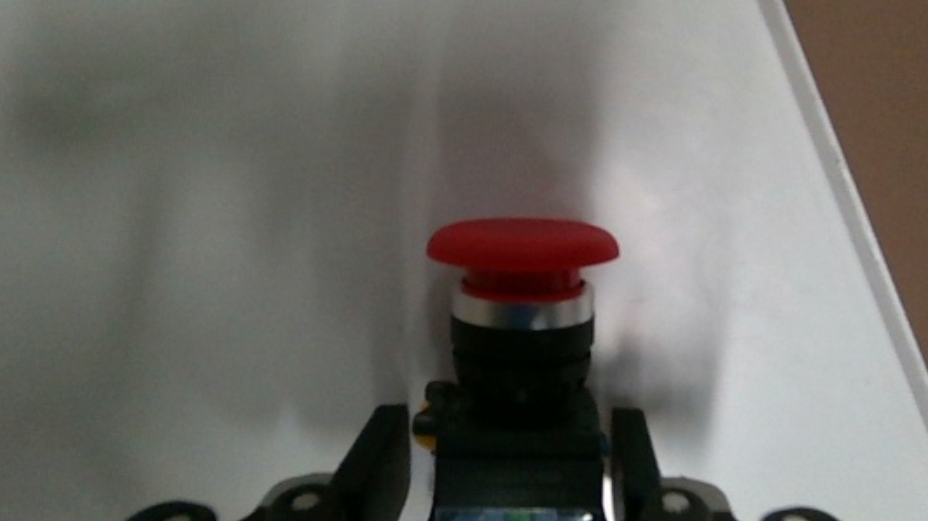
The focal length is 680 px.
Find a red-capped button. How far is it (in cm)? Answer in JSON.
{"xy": [514, 257], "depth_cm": 13.3}
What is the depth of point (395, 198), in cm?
15.7
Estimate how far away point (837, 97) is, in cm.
30.0
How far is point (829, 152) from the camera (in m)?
0.162
